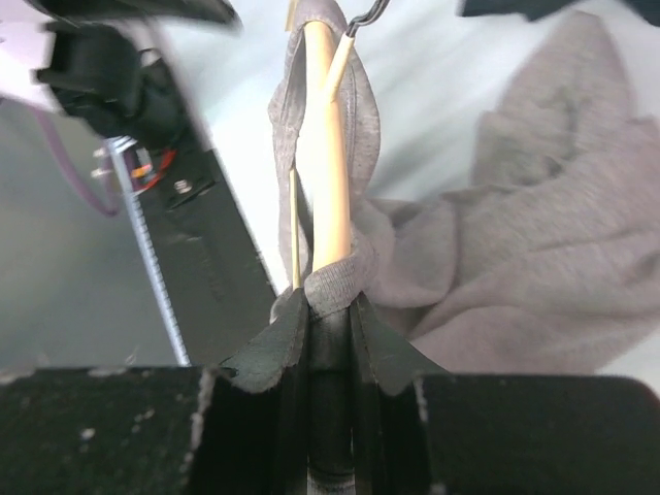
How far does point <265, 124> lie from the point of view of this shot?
44.4 centimetres
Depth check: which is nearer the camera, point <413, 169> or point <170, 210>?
Point <413, 169>
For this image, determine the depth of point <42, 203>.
53.8 centimetres
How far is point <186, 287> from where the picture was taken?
43.5 centimetres
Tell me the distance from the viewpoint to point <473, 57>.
37.9 centimetres
